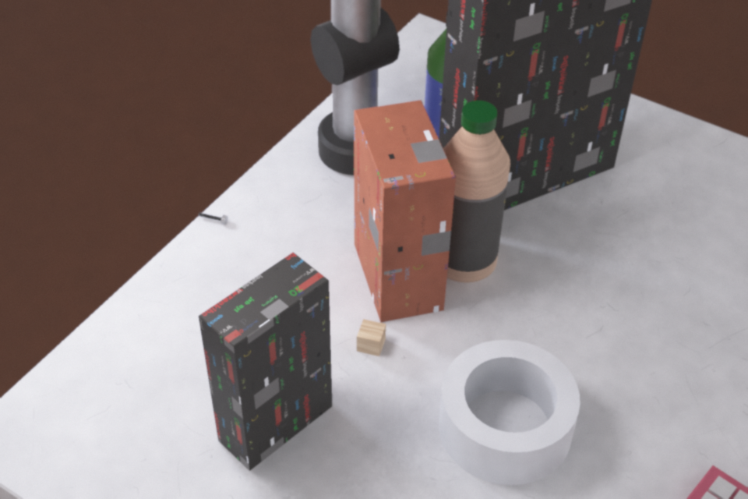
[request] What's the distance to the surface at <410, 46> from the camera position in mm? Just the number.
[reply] 1312
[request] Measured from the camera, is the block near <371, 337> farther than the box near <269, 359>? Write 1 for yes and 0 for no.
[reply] 1
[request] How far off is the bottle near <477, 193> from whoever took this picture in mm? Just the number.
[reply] 969
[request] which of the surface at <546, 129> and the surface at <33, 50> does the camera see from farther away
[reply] surface at <33, 50>
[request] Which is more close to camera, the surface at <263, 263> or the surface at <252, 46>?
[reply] surface at <263, 263>
